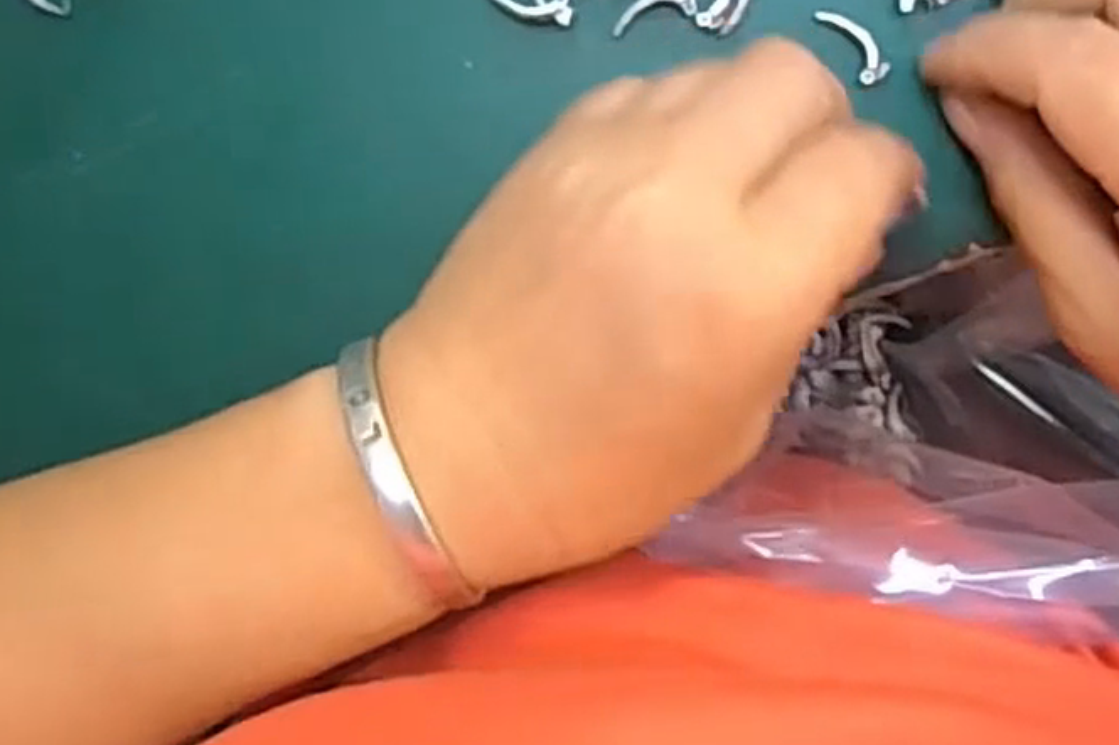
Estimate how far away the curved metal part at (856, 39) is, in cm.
26.4
